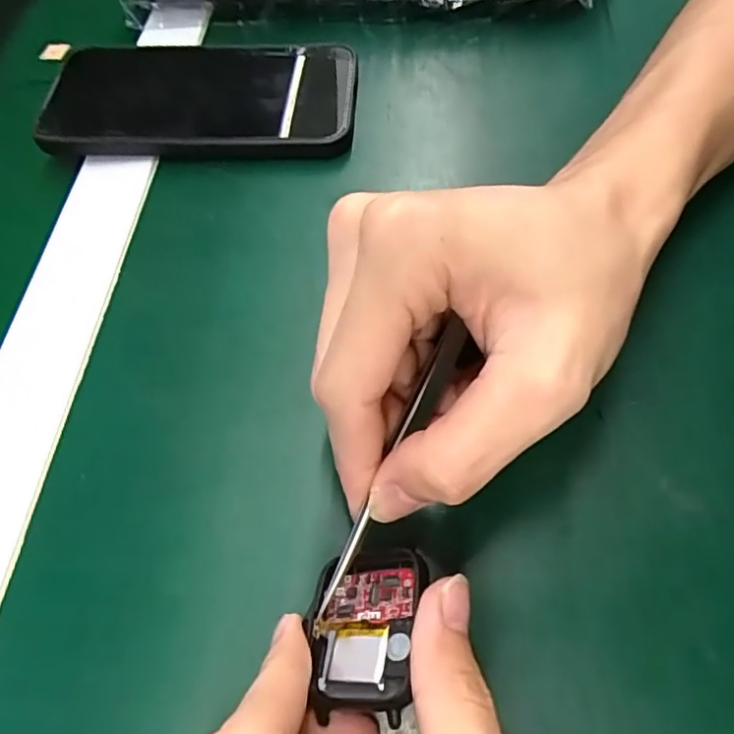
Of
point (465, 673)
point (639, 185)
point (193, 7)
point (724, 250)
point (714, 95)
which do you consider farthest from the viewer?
point (193, 7)

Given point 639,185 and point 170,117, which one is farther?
point 170,117

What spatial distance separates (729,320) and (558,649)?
0.147m

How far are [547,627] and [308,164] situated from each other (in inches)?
9.03

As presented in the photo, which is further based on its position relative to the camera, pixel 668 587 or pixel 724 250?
pixel 724 250

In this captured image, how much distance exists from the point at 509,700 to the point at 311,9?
36.0 cm

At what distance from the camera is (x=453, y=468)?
151mm

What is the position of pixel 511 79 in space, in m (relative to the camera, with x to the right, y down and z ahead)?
(0.079, -0.157, 0.309)

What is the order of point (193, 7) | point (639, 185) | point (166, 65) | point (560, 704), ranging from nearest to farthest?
point (560, 704) → point (639, 185) → point (166, 65) → point (193, 7)

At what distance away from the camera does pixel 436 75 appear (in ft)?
1.011

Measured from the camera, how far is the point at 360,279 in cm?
15.1

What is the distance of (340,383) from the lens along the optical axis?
0.504 feet

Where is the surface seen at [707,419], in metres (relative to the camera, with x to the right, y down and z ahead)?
(0.123, 0.019, 0.204)

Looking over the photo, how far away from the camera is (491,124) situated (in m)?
0.294

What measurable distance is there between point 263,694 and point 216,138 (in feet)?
0.798

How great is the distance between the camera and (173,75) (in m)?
0.308

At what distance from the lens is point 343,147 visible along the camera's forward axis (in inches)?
11.06

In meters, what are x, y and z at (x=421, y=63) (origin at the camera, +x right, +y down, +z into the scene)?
(0.030, -0.169, 0.315)

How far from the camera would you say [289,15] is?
0.338 meters

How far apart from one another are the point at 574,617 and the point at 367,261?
0.126m

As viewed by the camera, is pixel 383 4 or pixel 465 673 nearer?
pixel 465 673

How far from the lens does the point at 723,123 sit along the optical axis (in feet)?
0.682

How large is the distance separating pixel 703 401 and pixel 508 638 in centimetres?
11.2
